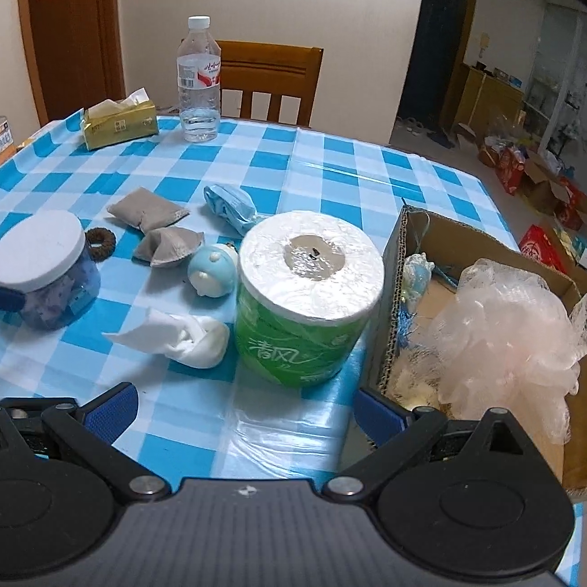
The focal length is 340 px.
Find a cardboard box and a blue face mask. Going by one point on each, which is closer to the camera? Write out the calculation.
Cardboard box: at (450, 243), depth: about 29.7 cm
Blue face mask: at (230, 202), depth: about 34.0 cm
Comparison: 29.7 < 34.0
Closer: cardboard box
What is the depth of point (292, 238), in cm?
21.9
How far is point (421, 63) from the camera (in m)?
2.475
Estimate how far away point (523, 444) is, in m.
0.064
